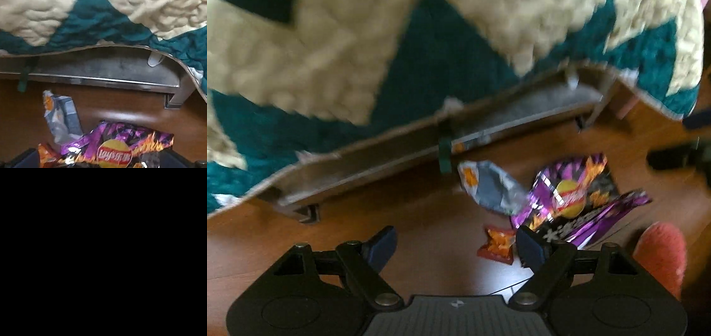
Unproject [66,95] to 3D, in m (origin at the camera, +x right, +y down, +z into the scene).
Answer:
(-0.080, 0.025, 0.453)

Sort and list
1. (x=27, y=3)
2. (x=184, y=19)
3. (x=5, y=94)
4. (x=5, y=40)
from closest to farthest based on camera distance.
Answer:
1. (x=27, y=3)
2. (x=184, y=19)
3. (x=5, y=40)
4. (x=5, y=94)

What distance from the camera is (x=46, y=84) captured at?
1.531 feet

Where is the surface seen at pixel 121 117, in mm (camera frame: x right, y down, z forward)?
(36, 67, 427)

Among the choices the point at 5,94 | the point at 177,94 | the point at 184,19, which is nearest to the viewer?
the point at 184,19

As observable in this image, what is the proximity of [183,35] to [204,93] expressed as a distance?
0.283 ft

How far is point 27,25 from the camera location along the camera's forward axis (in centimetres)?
20.2

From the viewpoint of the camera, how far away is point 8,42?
0.766 ft

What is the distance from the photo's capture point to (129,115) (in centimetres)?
42.8

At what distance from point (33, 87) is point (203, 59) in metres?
0.369

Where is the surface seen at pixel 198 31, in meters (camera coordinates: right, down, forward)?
(0.099, -0.057, 0.202)

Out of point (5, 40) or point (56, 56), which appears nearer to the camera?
point (5, 40)

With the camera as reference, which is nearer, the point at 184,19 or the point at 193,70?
the point at 184,19

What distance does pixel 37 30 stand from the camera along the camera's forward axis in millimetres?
210

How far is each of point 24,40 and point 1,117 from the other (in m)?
0.286

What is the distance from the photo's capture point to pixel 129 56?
0.357m

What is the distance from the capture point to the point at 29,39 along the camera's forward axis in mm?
226

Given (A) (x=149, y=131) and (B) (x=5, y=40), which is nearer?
(B) (x=5, y=40)

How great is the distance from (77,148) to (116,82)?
15.2 centimetres

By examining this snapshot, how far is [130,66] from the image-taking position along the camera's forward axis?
1.155 ft

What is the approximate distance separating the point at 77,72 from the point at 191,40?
198 millimetres

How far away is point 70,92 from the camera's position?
0.457 m

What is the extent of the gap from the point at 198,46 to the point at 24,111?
1.234 ft
